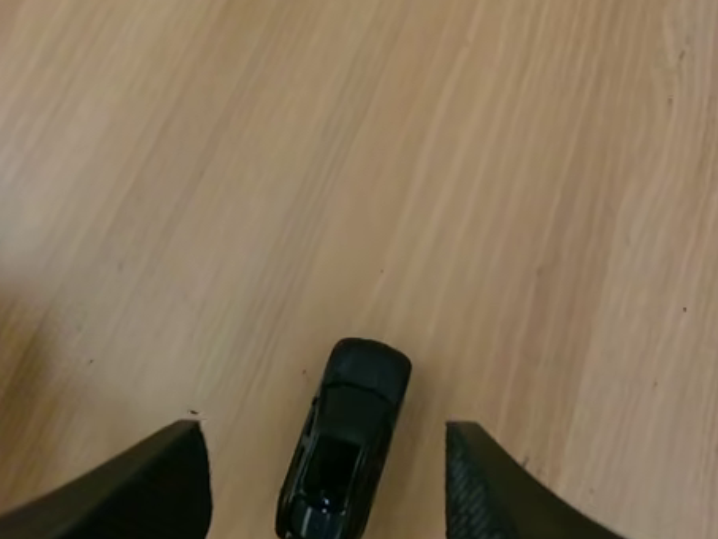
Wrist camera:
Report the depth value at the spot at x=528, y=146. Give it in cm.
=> Around 24 cm
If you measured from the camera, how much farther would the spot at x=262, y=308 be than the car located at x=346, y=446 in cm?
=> Around 4 cm
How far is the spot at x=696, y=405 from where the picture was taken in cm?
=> Around 20 cm
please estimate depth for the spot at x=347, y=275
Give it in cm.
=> Around 22 cm
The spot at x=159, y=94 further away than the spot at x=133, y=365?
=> Yes
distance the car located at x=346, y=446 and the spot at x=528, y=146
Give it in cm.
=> Around 13 cm
